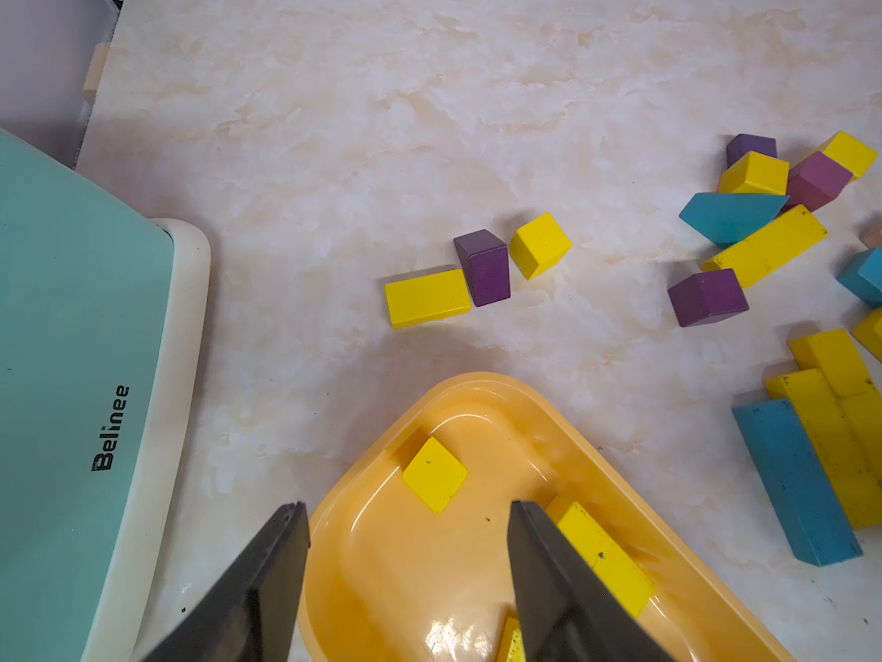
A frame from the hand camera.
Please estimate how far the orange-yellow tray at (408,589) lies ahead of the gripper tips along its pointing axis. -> 71 mm.
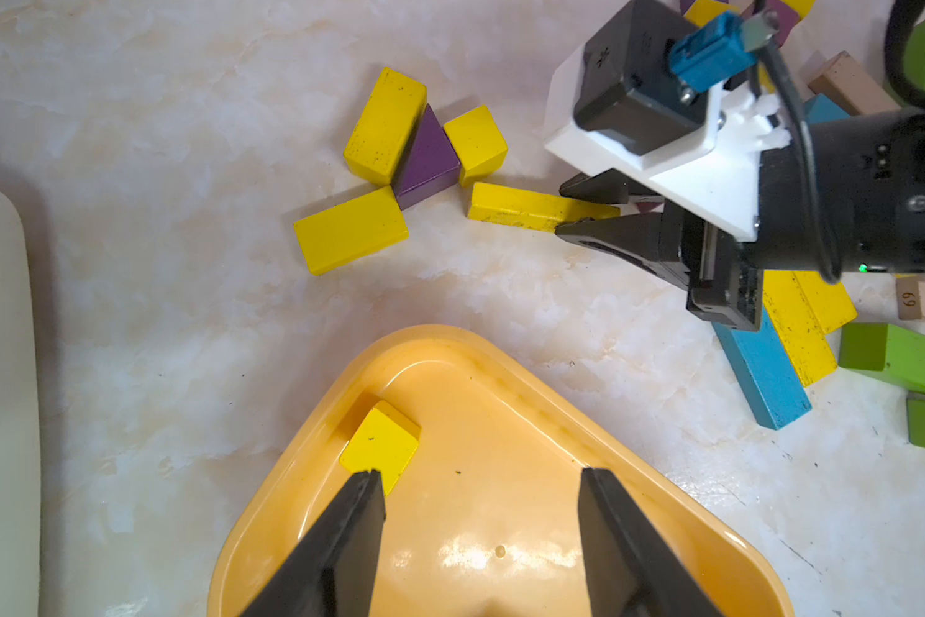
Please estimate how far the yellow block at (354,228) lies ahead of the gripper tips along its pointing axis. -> 163 mm.
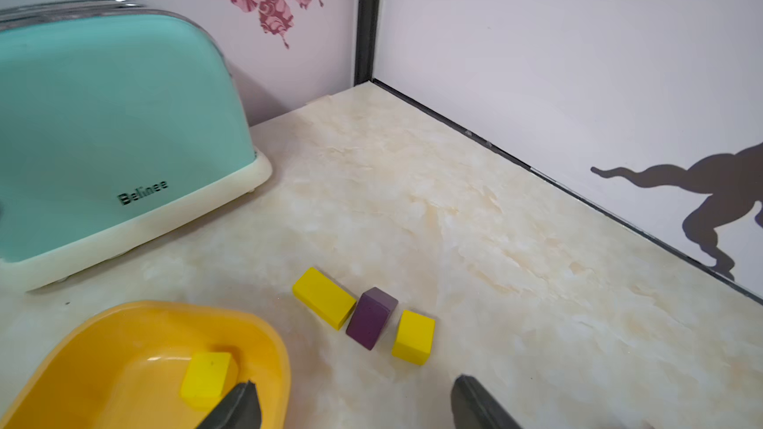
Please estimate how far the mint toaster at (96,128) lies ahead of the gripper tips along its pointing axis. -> 197 mm.
